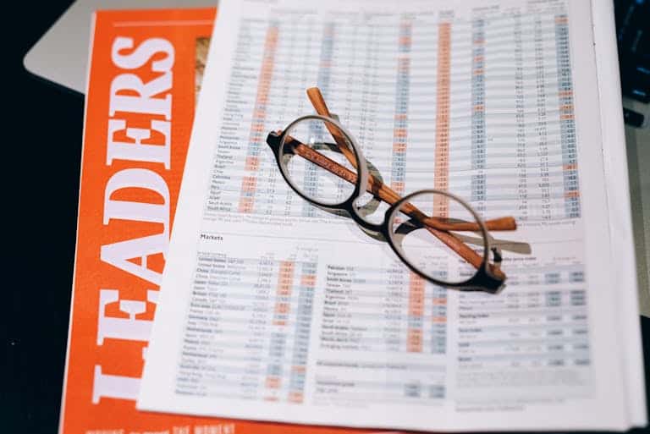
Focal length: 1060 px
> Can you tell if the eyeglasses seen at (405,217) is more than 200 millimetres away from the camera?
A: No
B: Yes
B
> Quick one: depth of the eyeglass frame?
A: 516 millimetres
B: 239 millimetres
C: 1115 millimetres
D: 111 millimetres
A
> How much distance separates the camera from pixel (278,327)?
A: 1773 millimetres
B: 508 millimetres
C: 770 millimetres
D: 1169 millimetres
B
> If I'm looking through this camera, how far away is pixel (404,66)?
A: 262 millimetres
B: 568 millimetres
B
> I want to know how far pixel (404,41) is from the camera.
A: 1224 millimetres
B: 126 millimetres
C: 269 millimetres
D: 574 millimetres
D
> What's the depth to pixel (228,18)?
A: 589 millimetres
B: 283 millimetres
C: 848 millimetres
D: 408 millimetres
A
